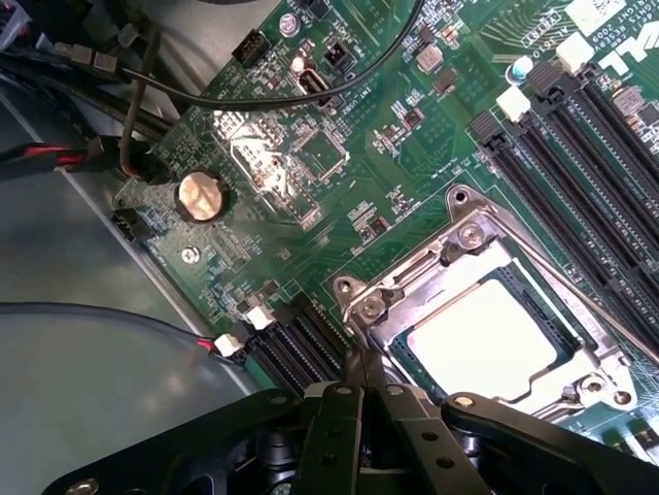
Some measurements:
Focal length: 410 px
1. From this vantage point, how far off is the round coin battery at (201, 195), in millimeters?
~166 mm.
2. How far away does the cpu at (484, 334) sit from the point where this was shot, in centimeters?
~14.7 cm.
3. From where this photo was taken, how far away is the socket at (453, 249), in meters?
~0.145 m.
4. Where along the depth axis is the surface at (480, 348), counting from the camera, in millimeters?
~148 mm.
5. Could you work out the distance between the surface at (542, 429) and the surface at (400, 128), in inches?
~4.1 in.
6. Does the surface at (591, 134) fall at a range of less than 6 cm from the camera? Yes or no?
No.
